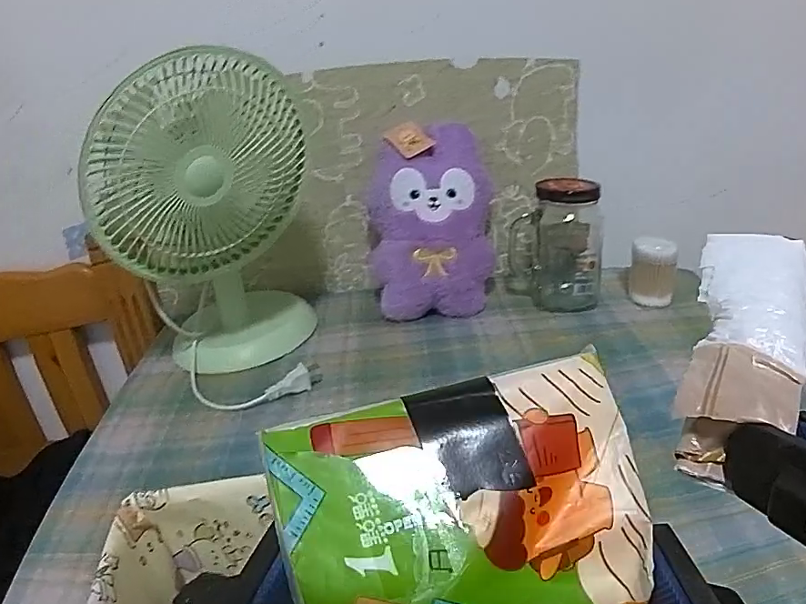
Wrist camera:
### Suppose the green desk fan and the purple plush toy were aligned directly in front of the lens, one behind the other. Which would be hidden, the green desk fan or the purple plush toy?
The purple plush toy.

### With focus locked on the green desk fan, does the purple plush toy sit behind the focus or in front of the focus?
Behind the focus.

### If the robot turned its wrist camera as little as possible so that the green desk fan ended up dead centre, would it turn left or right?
Left.

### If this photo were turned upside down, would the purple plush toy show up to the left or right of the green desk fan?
Left.

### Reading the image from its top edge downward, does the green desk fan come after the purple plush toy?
No.

